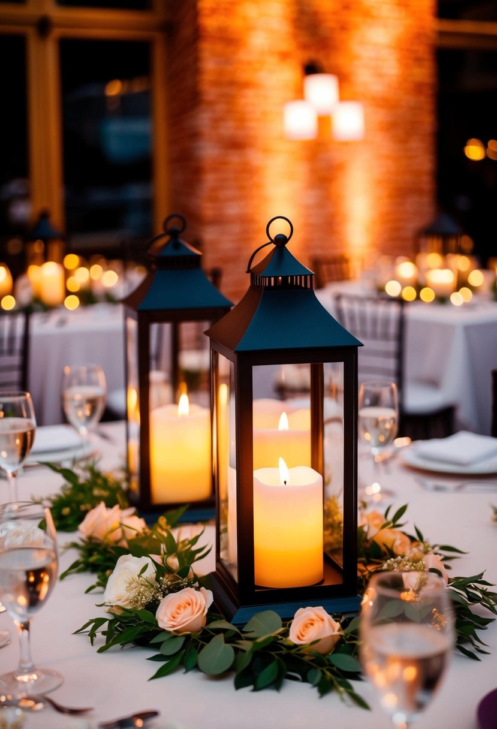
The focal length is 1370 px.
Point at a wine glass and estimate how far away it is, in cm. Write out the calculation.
Location: (378, 427)
Edges: (375, 500), (378, 382)
Size in the image = sqrt((378 - 375)**2 + (500 - 382)**2) = 118 px
Physical size ~ 17.9 cm
Depth = focal length * physical size / size in the image = 1370 * 17.9 / 118 = 207.8 cm
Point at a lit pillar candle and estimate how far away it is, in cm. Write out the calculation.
Location: (287, 527)
Edges: (281, 458), (288, 587)
Size in the image = sqrt((288 - 281)**2 + (587 - 458)**2) = 129 px
Physical size ~ 15.0 cm
Depth = focal length * physical size / size in the image = 1370 * 15.0 / 129 = 159.3 cm
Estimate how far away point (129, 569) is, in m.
1.601
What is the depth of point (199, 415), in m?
1.922
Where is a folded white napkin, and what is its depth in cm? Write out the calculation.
Location: (54, 438)
Edges: (34, 441), (78, 435)
Size in the image = sqrt((78 - 34)**2 + (441 - 435)**2) = 44 px
Physical size ~ 7.8 cm
Depth = focal length * physical size / size in the image = 1370 * 7.8 / 44 = 242.9 cm
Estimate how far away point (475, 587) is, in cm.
163.5
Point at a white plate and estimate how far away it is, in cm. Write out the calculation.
Location: (62, 455)
Edges: (24, 462), (94, 449)
Size in the image = sqrt((94 - 24)**2 + (462 - 449)**2) = 71 px
Physical size ~ 11.9 cm
Depth = focal length * physical size / size in the image = 1370 * 11.9 / 71 = 229.6 cm
